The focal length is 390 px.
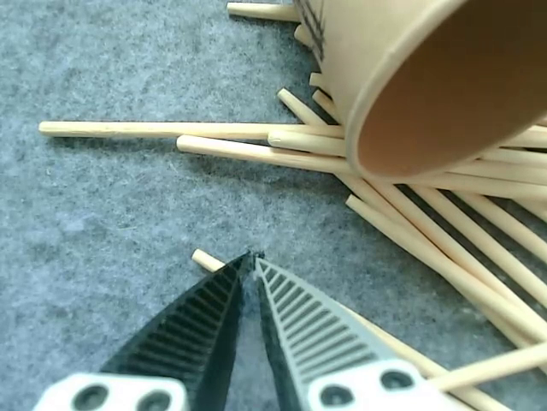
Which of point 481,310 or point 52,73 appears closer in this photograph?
point 481,310

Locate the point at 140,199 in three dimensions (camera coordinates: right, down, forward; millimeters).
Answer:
(-49, -2, 143)

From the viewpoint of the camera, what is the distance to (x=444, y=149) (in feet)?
0.383

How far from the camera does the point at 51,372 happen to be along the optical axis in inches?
5.45

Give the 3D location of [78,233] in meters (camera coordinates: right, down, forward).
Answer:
(-0.072, 0.010, 0.143)

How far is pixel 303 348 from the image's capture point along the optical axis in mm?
88

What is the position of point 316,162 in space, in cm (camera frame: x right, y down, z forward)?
(1.5, -1.5, 13.2)

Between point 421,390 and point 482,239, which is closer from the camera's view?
point 421,390

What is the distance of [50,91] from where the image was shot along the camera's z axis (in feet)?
0.491

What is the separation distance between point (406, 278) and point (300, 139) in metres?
0.060

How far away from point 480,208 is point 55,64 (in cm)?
16.6

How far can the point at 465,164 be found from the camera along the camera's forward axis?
0.127 meters

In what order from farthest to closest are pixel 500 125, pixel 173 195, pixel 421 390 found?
pixel 173 195 > pixel 500 125 > pixel 421 390

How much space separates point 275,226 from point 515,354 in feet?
0.275

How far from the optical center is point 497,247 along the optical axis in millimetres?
129

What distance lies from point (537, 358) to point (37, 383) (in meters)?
0.165

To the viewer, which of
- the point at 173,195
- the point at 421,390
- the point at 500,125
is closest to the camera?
the point at 421,390

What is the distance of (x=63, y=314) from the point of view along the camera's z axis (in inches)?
5.53

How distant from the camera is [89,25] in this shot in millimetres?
151

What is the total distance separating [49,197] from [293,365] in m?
0.114

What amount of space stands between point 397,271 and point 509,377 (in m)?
0.049

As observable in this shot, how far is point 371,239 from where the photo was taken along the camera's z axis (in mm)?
136

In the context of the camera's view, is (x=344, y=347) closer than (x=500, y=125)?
Yes
